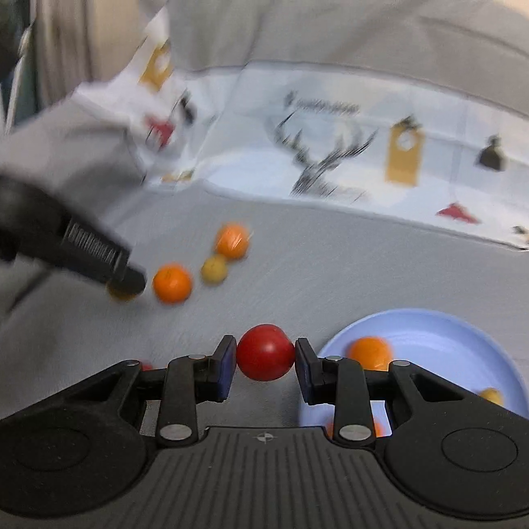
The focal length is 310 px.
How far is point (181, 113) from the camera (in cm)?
48.2
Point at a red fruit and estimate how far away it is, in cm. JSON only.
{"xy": [266, 352], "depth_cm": 13.3}
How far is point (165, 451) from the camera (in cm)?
5.0
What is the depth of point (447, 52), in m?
0.348
